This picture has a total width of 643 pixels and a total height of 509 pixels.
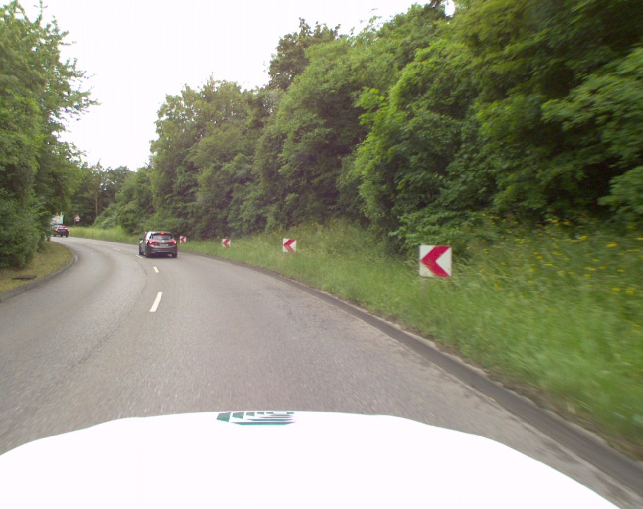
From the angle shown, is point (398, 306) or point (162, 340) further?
point (398, 306)

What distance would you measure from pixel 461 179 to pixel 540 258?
4.50m

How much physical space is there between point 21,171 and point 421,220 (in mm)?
12854

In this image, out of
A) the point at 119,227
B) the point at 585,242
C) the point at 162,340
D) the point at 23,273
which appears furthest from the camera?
the point at 119,227

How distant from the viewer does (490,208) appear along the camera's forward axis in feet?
37.9

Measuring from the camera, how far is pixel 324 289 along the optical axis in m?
11.4

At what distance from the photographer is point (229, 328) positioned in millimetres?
7499

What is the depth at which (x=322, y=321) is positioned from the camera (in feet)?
27.3

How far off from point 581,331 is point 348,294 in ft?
15.0

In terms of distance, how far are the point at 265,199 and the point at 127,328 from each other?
21.4 m

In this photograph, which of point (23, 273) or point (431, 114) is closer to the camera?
point (431, 114)

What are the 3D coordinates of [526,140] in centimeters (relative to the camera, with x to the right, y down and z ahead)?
(405, -231, 1033)

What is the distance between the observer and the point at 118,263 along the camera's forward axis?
836 inches

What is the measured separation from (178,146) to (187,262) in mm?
24956

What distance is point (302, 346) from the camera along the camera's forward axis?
21.1ft

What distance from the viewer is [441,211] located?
12592 millimetres

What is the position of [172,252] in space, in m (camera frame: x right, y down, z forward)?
(-8.46, -0.09, 25.60)

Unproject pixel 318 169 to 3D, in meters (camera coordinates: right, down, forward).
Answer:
(-0.30, -4.17, 23.79)

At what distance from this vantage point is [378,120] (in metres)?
12.9

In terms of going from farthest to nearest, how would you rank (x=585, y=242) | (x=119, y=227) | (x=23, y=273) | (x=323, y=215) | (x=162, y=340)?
(x=119, y=227), (x=323, y=215), (x=23, y=273), (x=585, y=242), (x=162, y=340)

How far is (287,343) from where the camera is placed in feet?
21.8

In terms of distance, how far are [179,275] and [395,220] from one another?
783 cm

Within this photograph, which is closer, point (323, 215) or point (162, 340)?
point (162, 340)
